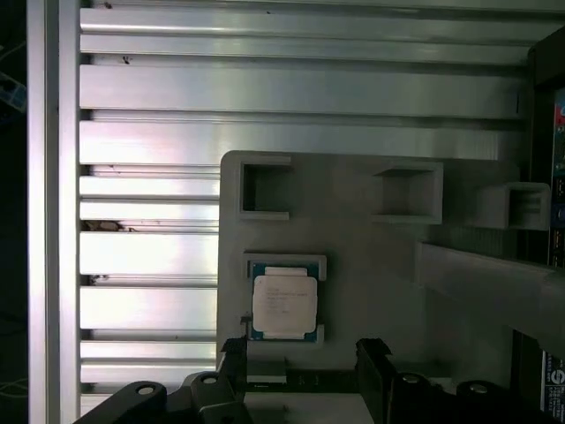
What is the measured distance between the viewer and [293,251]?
0.812 feet

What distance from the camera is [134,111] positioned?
0.249 metres

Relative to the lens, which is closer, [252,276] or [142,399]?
[142,399]

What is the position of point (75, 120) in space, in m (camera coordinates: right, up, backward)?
(-0.148, 0.068, -0.247)

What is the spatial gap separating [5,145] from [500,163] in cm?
125.3

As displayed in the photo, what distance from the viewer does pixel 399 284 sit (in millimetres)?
251

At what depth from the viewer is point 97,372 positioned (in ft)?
0.833

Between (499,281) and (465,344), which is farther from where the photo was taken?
(465,344)

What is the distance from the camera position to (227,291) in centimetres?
24.7

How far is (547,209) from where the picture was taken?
0.699ft

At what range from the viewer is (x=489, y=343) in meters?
0.255

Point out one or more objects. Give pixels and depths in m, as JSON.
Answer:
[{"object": "cpu", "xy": [284, 303], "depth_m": 0.234}]

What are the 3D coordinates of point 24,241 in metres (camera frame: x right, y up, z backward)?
(-0.772, -0.075, -1.032)

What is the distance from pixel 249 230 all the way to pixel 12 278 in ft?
3.707

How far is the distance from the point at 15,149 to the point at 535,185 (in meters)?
1.257

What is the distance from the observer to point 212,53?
0.248 m

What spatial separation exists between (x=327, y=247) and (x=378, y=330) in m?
0.071

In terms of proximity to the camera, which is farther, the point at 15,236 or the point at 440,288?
the point at 15,236
